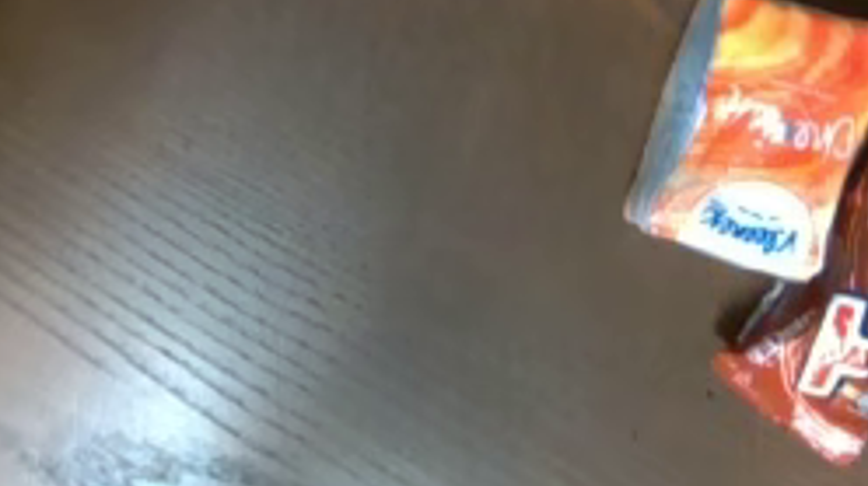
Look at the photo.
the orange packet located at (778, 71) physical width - 5.4 centimetres
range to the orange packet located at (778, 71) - 30.9 centimetres
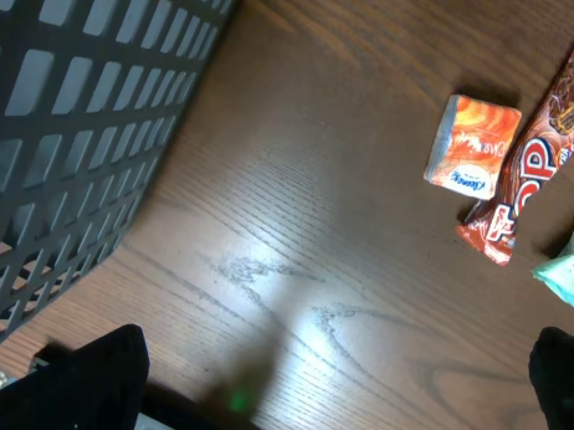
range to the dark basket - 16.5 centimetres
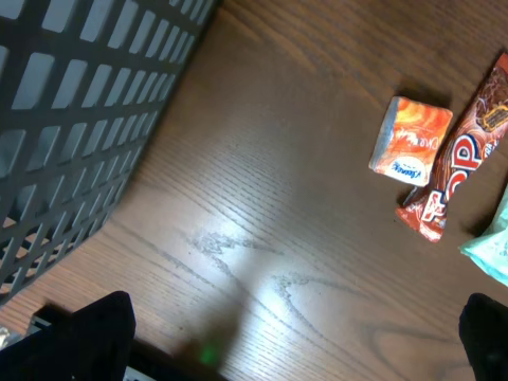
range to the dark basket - 16.5 centimetres
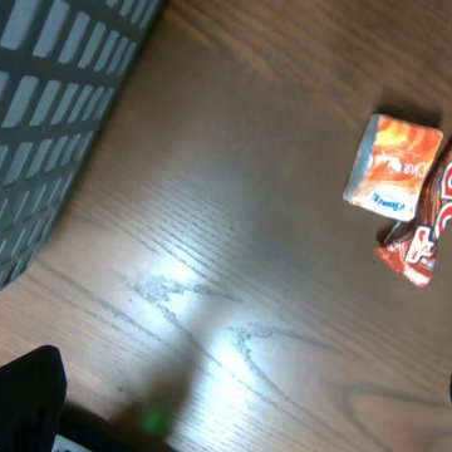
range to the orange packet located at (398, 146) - 30.8 centimetres
